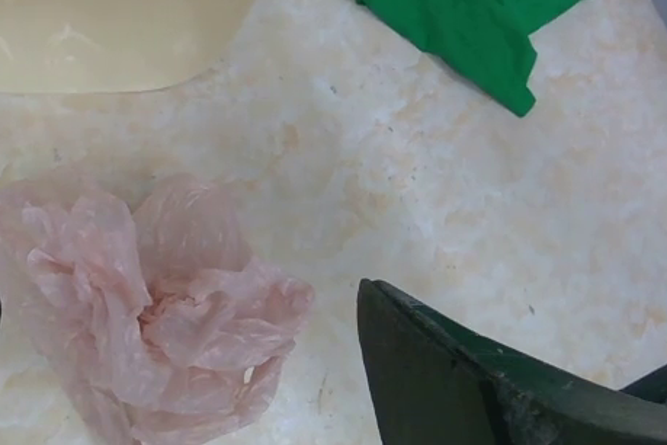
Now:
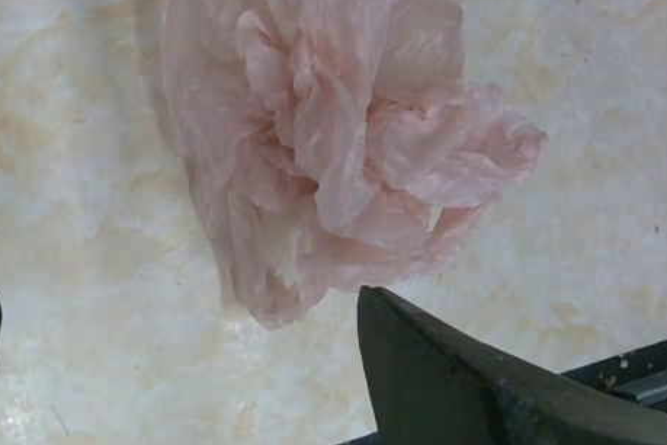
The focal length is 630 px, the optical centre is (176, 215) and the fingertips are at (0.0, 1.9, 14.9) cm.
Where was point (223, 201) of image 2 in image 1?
[85, 385]
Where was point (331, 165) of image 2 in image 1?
[113, 363]
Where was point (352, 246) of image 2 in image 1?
[166, 416]
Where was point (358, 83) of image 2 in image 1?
[128, 290]
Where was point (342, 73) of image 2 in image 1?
[115, 284]
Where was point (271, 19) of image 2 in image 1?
[51, 253]
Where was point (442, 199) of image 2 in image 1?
[229, 365]
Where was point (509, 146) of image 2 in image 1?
[286, 301]
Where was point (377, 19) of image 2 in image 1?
[129, 239]
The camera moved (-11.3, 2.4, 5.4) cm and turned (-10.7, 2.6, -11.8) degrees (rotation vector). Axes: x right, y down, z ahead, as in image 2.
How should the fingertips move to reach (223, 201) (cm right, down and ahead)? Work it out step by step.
In image 1: (85, 385)
Lens distortion: small
With the camera's turn undone = (85, 385) rotated by (10.7, -2.6, 11.8) degrees = (38, 241)
Disparity in x = 38 − 223 = -185 px
Pixels from centre = 38 − 176 = -138 px
Depth = (focal length × move right − pixels from centre × move ahead) ÷ disparity = (630 × (-11.3) − (-138) × 5.4) ÷ (-185) = (-7119 − (-745.2)) ÷ (-185) = -6373.8 ÷ (-185) = 34.5 cm
Right of the camera = (x − centre x) × depth ÷ focal length = (223 − 176) × 34.5 ÷ 630 = 2.6 cm
Down from the camera = (y − centre y) × depth ÷ focal length = (201 − 215) × 34.5 ÷ 630 = -0.8 cm
Offset = (right, down, depth) − fingertips = (2.6, -0.8, 34.5) − (0.0, 1.9, 14.9) = (2.6, -2.7, 19.6) cm
If I closed now, would that point be between the fingertips? no
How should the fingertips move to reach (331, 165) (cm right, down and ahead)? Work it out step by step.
In image 1: (113, 363)
Lens distortion: small
With the camera's turn undone = (113, 363) rotated by (10.7, -2.6, 11.8) degrees = (69, 226)
Disparity in x = 69 − 331 = -262 px
Pixels from centre = 69 − 176 = -107 px
Depth = (focal length × move right − pixels from centre × move ahead) ÷ disparity = (630 × (-11.3) − (-107) × 5.4) ÷ (-262) = (-7119 − (-577.8)) ÷ (-262) = -6541.2 ÷ (-262) = 25.0 cm
Right of the camera = (x − centre x) × depth ÷ focal length = (331 − 176) × 25.0 ÷ 630 = 6.2 cm
Down from the camera = (y − centre y) × depth ÷ focal length = (165 − 215) × 25.0 ÷ 630 = -2.0 cm
Offset = (right, down, depth) − fingertips = (6.2, -2.0, 25.0) − (0.0, 1.9, 14.9) = (6.2, -3.9, 10.1) cm
If I closed now, would that point be between the fingertips? no
